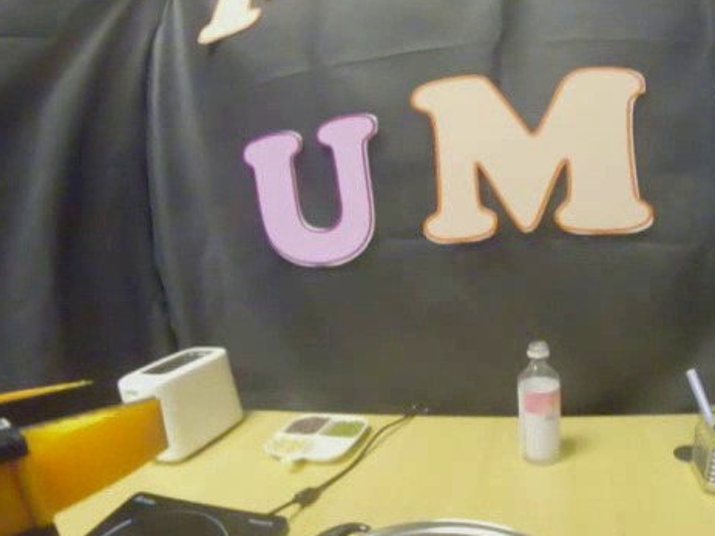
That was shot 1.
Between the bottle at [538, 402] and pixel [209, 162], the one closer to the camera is the bottle at [538, 402].
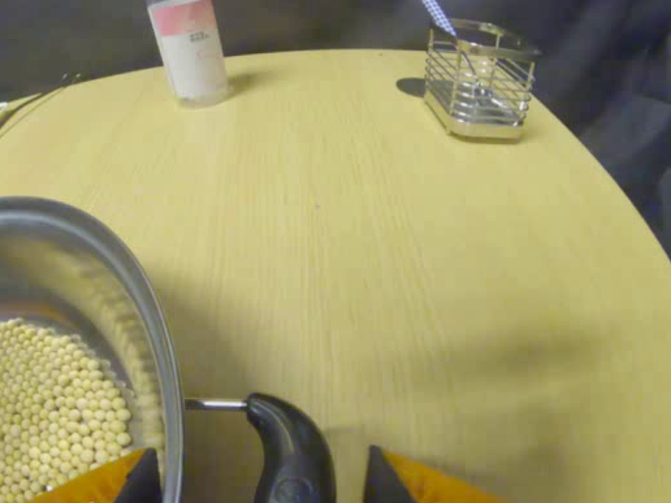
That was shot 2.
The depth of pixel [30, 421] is 14.5cm.
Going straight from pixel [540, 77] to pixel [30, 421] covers 74.7cm.
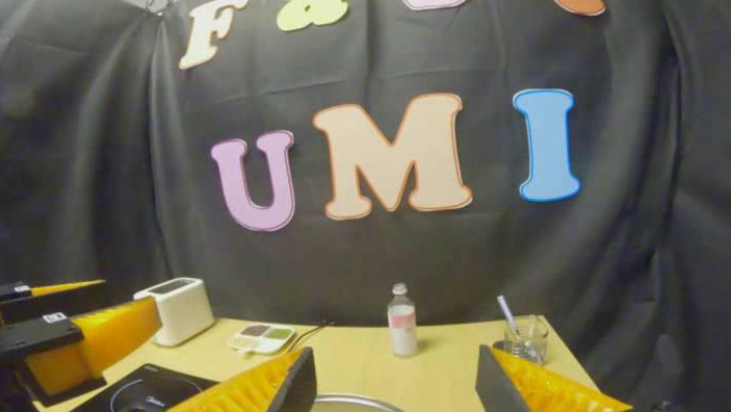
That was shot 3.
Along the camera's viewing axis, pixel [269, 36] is 86.3cm out.
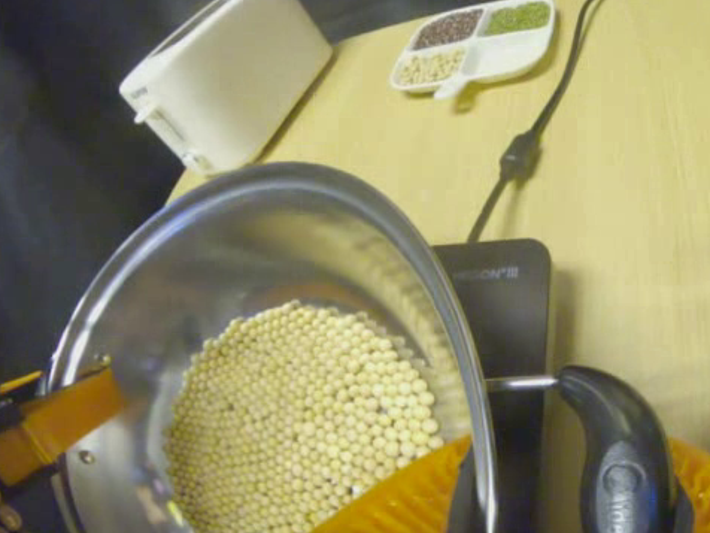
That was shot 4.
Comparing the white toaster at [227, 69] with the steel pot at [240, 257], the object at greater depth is the white toaster.
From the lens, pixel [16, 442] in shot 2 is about 13.5cm away.
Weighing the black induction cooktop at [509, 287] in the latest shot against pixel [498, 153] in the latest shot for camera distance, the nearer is the black induction cooktop at [509, 287] in the latest shot.
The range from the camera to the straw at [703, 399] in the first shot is 49.8cm.
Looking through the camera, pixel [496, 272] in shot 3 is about 79.6cm away.
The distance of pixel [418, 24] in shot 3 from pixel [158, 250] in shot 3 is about 117.2cm.
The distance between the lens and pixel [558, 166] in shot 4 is 27.8cm.
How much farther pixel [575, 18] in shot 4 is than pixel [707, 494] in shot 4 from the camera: 28.7cm.
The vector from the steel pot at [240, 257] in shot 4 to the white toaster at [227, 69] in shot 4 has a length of 24.3cm.
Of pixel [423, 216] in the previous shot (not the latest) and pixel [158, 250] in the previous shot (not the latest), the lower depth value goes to pixel [423, 216] in the previous shot (not the latest).
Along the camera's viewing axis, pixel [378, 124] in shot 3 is 81.8cm out.
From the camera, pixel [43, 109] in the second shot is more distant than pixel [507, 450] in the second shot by 25.3cm.
